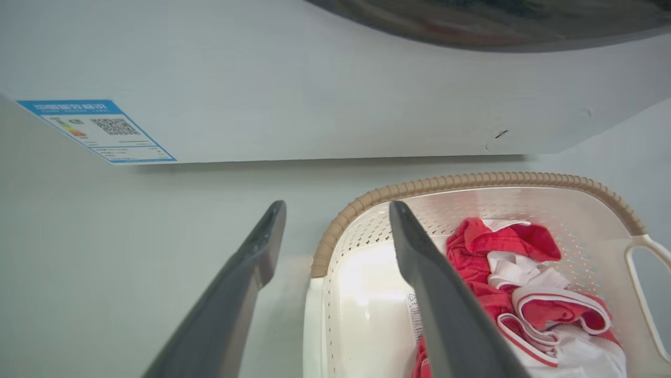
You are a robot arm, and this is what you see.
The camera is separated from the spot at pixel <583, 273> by 0.228 m.
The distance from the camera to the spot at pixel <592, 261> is 0.222 m.
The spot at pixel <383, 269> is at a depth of 0.280 m.
